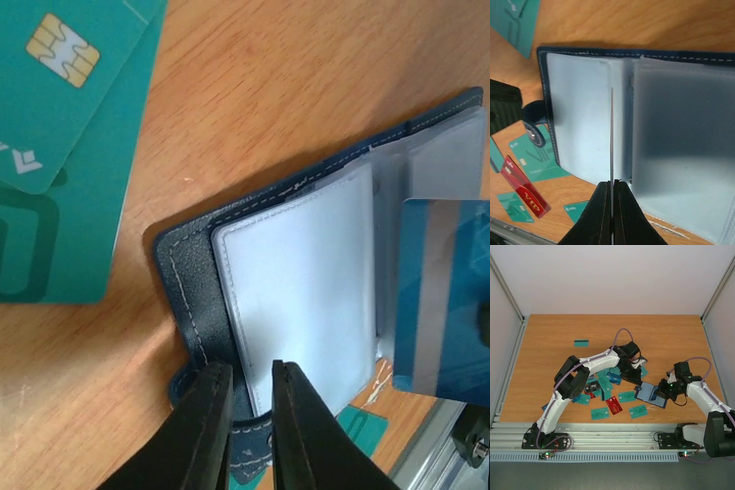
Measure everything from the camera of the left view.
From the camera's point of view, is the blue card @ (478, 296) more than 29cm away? no
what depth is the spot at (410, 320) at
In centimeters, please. I'd estimate 13.9cm.
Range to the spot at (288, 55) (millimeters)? The spot at (288, 55) sits about 108mm away.
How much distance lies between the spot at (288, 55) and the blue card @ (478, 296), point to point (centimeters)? The distance is about 9.5cm.
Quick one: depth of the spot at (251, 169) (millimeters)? 111mm.
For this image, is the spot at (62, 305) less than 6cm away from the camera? no
